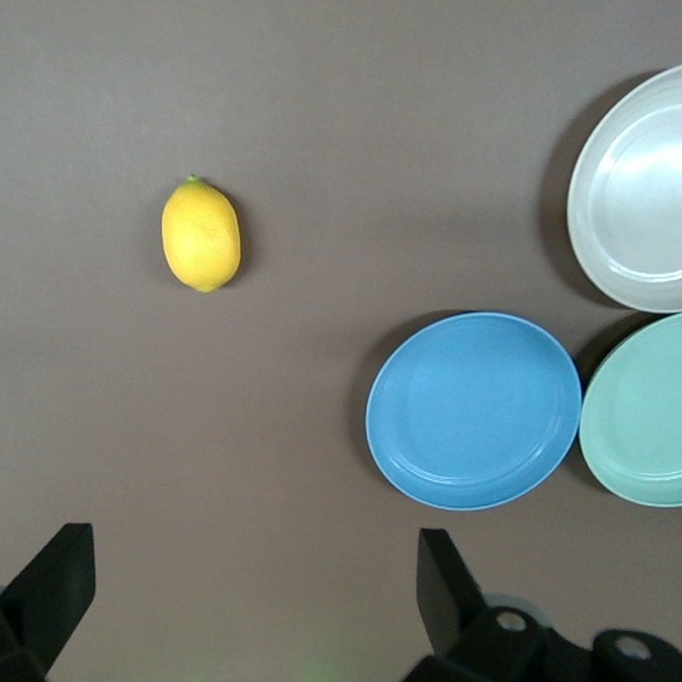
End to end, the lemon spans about 9 centimetres.
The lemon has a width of 6 centimetres.
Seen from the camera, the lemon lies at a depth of 42 centimetres.
